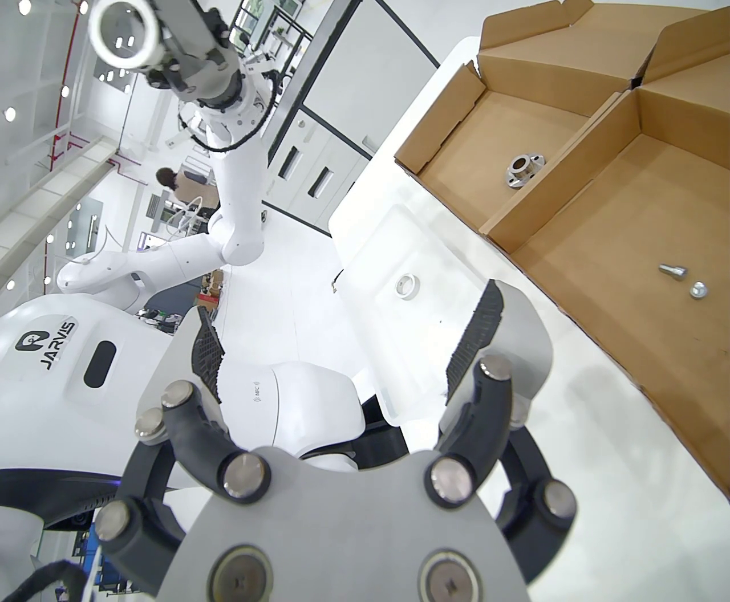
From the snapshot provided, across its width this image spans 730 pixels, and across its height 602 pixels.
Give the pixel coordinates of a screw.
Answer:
[672, 270]

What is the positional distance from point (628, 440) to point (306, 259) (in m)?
2.706

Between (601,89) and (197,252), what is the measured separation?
26.61 inches

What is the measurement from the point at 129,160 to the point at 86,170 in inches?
28.83

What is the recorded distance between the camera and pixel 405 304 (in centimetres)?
51.2

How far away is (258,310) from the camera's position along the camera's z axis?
343.6 cm

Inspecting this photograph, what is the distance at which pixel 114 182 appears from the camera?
520.5cm

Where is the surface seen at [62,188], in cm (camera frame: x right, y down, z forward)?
(-495.4, -179.6, 450.7)

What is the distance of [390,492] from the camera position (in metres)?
0.055

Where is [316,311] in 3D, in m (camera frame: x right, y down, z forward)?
(-0.278, 0.170, 2.325)

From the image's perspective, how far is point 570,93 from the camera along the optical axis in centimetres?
33.8

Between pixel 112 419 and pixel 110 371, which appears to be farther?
pixel 110 371

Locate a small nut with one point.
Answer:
(697, 291)

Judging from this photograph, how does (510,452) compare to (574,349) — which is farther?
(574,349)

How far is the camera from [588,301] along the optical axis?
28.4 cm

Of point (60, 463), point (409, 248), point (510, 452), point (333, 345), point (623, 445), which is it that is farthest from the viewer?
point (333, 345)

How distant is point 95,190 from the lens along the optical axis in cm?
506.7

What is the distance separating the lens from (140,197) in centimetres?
544.3

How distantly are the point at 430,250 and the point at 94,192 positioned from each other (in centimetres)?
701.3
